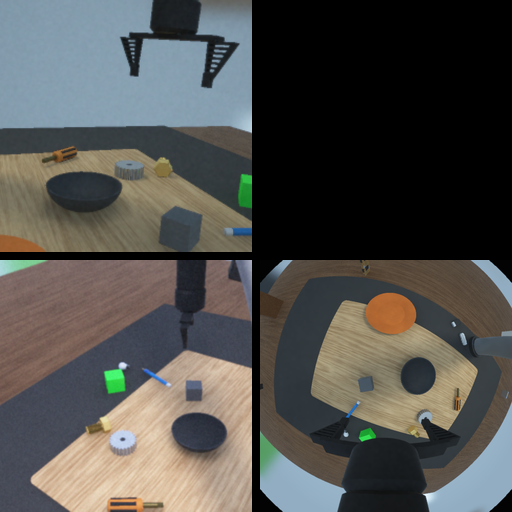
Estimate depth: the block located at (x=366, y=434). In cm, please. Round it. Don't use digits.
Thirty-two centimetres

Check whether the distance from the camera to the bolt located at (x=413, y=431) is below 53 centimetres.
Yes

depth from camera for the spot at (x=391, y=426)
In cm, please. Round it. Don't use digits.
Thirty-five centimetres

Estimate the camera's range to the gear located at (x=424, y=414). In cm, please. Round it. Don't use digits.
Thirty-two centimetres

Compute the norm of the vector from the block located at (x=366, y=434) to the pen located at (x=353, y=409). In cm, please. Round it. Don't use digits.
Ten centimetres

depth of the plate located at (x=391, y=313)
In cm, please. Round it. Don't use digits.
Twenty-five centimetres

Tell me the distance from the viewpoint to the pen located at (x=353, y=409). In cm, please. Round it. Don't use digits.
Thirty-two centimetres

